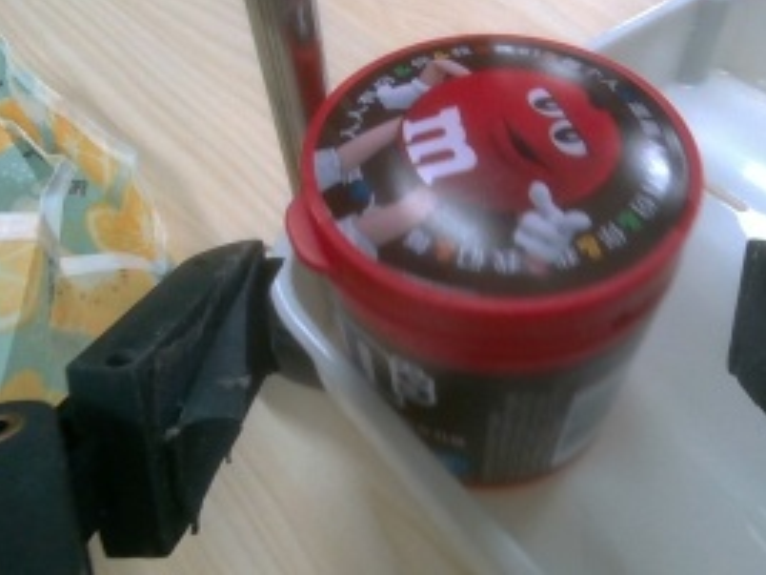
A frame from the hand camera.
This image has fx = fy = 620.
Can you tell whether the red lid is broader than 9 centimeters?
no
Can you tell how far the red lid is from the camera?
9.3 centimeters
